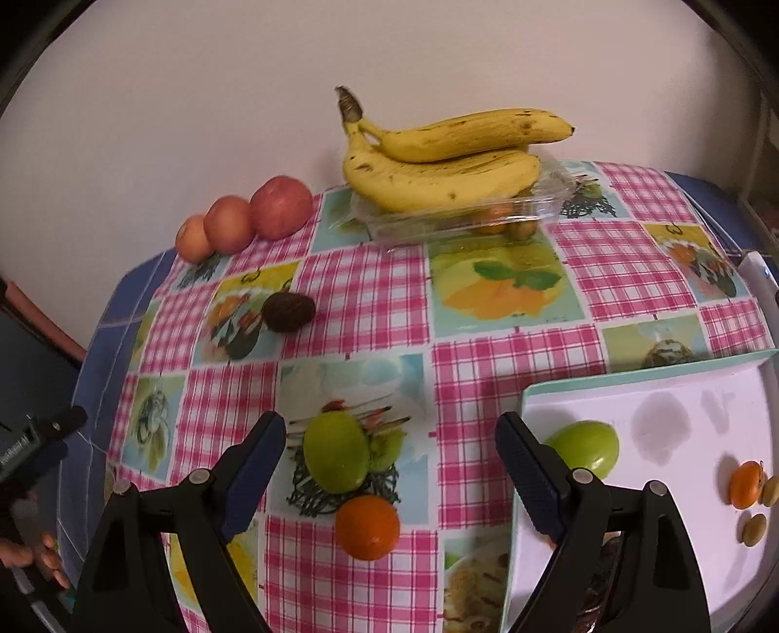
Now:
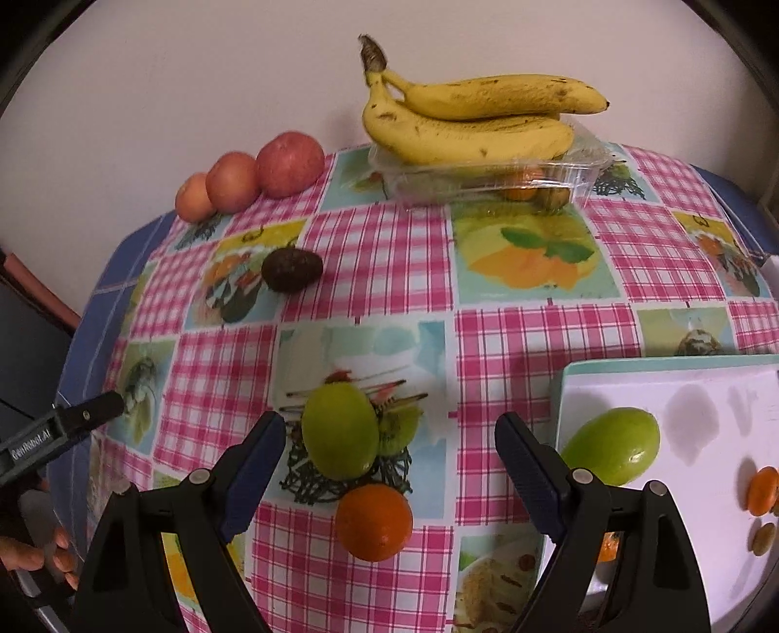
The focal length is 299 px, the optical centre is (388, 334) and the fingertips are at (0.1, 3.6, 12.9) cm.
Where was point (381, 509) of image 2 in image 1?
[372, 515]
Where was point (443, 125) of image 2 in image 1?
[417, 169]
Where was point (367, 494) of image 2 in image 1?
[361, 504]
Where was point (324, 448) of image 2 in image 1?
[323, 467]
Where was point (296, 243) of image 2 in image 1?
[291, 285]
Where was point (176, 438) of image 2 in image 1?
[190, 464]
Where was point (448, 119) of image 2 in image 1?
[421, 162]
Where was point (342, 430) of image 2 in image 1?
[337, 450]
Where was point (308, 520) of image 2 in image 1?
[313, 530]
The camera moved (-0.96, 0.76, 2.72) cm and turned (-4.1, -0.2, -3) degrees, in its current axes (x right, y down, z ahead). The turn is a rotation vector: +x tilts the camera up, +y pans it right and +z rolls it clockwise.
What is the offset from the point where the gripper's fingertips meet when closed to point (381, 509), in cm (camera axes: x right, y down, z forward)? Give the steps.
Same point in image 1: (372, 515)
Lens distortion: too large to triangulate
Estimated depth ≈ 11.3 cm
Right of the camera ≈ -0.3 cm
Down from the camera ≈ 7.5 cm
From the fingertips = (right, down, depth) - fingertips = (-0.3, 7.5, 11.3) - (0.1, 3.6, 12.9) = (-0.4, 3.9, -1.6) cm
Between the fingers? no
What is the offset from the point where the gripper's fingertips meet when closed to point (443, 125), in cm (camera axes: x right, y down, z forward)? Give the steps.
Same point in image 1: (417, 169)
Lens distortion: too large to triangulate
Estimated depth ≈ 17.9 cm
Right of the camera ≈ 4.1 cm
Down from the camera ≈ -15.5 cm
From the fingertips = (right, down, depth) - fingertips = (4.1, -15.5, 17.9) - (0.1, 3.6, 12.9) = (4.0, -19.1, 5.0) cm
Between the fingers? no
